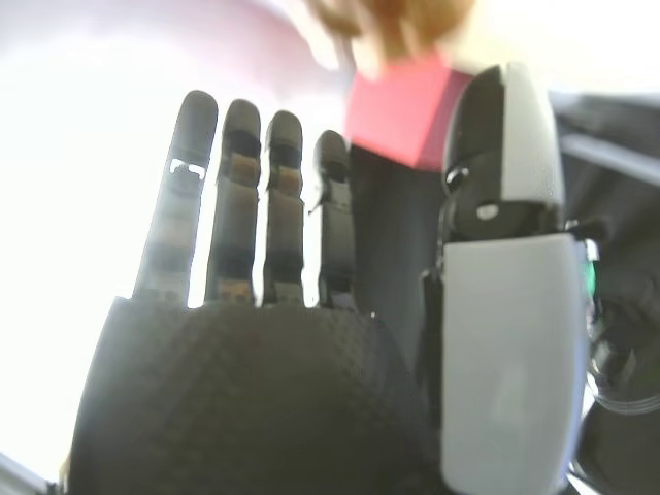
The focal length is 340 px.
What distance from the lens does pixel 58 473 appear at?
373 millimetres
